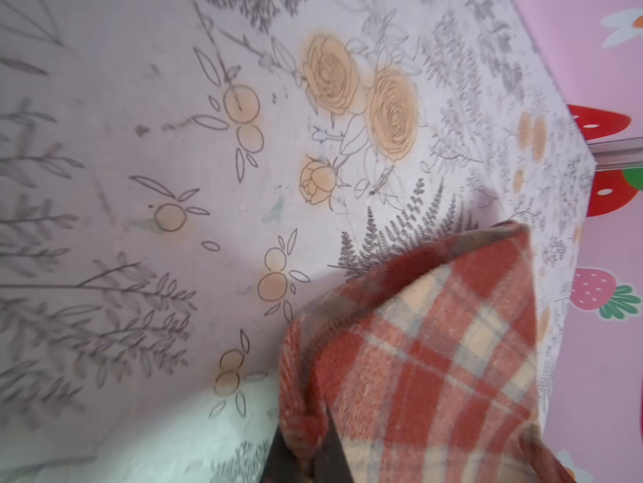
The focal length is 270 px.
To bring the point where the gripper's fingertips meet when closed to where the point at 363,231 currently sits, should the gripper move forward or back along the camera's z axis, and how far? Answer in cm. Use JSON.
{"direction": "forward", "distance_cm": 3.9}

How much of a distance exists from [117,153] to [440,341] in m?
0.177

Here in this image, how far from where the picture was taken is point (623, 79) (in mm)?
313

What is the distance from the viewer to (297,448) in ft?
0.218

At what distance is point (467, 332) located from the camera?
184mm

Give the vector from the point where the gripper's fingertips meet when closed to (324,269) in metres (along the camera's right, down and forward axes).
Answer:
(0.007, -0.043, 0.026)

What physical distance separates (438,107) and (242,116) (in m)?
0.119

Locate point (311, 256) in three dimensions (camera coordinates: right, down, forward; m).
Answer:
(-0.005, 0.006, 0.112)

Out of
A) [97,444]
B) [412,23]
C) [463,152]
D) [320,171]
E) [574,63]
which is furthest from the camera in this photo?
[574,63]

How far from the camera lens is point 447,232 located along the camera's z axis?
179mm

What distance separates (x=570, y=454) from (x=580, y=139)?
0.447 meters

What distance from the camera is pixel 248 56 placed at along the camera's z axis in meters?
0.089

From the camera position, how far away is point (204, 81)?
81 mm

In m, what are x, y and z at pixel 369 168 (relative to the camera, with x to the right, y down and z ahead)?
(0.022, -0.032, 0.129)

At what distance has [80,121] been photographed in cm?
6.4

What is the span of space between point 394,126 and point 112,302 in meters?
0.133

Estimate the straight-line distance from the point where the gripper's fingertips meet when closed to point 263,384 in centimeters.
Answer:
2.1

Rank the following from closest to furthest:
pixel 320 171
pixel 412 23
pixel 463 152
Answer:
pixel 320 171
pixel 412 23
pixel 463 152

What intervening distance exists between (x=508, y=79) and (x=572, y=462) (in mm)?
557

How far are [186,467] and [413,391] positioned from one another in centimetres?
12.0

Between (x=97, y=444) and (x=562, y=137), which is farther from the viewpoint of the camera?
(x=562, y=137)

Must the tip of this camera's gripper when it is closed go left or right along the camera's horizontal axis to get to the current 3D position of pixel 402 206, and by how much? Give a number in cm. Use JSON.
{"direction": "right", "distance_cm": 4.9}

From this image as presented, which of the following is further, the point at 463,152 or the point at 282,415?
the point at 463,152

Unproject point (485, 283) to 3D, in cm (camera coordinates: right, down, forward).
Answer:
(11.0, 2.7, 18.8)

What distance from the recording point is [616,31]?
0.259 m

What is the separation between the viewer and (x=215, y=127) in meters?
0.084

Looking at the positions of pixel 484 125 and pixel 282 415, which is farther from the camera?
pixel 484 125
